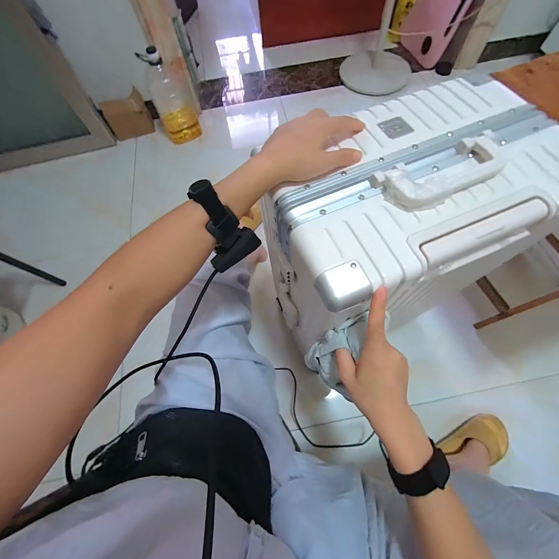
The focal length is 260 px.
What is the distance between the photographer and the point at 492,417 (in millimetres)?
742

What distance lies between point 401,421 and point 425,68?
1.981m

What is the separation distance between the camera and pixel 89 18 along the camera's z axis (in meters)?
1.061

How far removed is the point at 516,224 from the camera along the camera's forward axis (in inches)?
12.03

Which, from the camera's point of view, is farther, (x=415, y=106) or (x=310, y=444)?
(x=310, y=444)

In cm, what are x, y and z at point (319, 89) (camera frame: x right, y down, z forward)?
(21.7, -102.4, 138.9)

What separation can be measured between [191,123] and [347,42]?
1302mm

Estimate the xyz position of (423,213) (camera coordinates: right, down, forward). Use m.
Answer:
(0.173, -0.080, 0.311)

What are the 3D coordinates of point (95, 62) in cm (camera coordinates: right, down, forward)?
(-81.0, -95.9, 114.1)

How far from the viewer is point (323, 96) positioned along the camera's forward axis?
1334 millimetres

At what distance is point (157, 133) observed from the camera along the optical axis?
1.361 meters

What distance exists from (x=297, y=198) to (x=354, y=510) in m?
0.432

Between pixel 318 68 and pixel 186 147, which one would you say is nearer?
pixel 186 147

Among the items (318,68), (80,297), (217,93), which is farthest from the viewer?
(318,68)

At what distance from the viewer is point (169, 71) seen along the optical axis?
1200 millimetres

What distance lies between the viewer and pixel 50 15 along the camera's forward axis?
3.224ft

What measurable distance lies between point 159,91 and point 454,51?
1.571 meters

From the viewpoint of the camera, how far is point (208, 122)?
65.57 inches

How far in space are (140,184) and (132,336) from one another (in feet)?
4.175

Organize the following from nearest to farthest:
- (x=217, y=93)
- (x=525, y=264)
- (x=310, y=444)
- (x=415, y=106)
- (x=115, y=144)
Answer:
(x=415, y=106), (x=310, y=444), (x=525, y=264), (x=115, y=144), (x=217, y=93)

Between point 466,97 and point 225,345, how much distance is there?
563mm

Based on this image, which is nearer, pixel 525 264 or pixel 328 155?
pixel 328 155

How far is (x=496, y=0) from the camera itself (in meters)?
1.260
